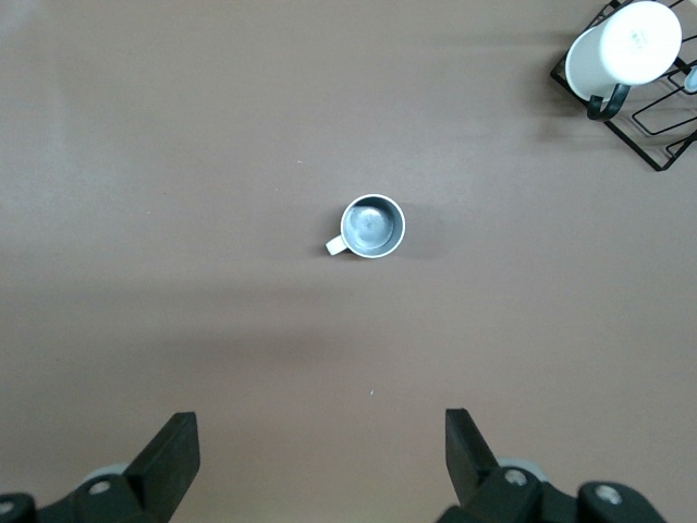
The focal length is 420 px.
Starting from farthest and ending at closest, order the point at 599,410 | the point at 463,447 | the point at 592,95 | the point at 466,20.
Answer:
the point at 599,410, the point at 466,20, the point at 592,95, the point at 463,447

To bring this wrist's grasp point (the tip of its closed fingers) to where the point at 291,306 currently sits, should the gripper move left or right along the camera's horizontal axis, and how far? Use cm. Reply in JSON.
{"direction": "left", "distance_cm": 8.0}

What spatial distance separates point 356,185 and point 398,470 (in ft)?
1.48

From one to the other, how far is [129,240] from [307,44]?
39.3cm

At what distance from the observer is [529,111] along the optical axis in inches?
23.99

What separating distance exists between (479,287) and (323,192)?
27.4cm

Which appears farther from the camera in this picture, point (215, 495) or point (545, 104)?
point (215, 495)

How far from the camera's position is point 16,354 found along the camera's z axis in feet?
2.15

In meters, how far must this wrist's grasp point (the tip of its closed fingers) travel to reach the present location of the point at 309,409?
0.53

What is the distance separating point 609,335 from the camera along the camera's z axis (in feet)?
2.11

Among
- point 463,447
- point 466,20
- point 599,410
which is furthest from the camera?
point 599,410

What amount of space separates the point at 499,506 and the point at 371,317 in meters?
0.55

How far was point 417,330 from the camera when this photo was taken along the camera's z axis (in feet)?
2.12

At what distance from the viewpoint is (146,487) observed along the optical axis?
113 mm

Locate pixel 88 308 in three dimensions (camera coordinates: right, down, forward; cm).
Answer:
(-40.6, 7.1, 64.6)

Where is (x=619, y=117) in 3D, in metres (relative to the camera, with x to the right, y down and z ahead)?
(0.388, -0.212, 0.605)

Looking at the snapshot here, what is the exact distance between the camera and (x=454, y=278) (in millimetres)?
636

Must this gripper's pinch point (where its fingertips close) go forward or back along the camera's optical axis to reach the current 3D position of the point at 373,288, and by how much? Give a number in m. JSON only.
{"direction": "forward", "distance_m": 0.475}

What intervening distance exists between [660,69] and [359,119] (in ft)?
1.18

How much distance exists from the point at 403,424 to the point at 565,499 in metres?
0.59

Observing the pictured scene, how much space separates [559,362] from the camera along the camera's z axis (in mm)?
648

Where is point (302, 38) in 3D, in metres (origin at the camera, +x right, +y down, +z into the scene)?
(-0.070, -0.323, 0.602)

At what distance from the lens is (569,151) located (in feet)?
2.02

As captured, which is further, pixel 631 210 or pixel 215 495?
pixel 215 495

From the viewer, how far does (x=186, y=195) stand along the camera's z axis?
0.63 metres

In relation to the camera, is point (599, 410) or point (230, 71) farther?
point (599, 410)

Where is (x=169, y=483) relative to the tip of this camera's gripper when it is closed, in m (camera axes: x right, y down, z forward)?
(-0.044, 0.006, -0.039)
